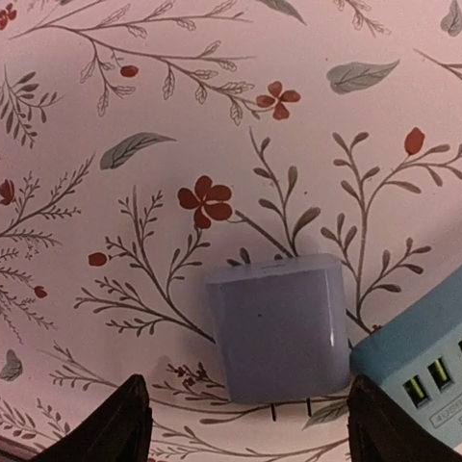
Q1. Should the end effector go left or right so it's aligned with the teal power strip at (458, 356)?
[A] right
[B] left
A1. [A]

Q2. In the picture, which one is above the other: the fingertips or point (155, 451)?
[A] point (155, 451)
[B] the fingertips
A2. [B]

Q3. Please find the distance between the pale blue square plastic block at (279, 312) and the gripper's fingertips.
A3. 29mm

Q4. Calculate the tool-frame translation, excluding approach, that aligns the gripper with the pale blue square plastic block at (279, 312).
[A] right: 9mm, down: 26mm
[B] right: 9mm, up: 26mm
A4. [B]

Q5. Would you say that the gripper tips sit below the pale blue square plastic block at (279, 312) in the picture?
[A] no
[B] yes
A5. [B]

